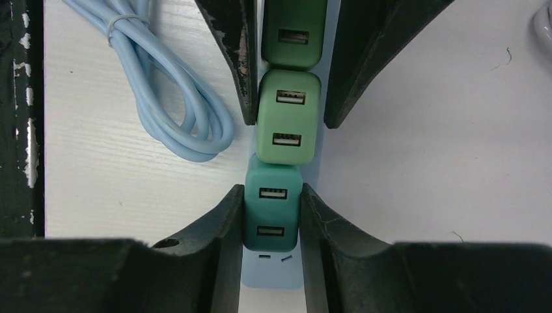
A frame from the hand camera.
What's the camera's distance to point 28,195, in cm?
Depth: 19.2 cm.
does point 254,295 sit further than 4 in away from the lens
yes
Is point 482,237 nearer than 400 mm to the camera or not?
yes
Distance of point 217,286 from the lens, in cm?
Looks like 6.8 cm.
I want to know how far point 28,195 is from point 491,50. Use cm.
About 33.3 cm.
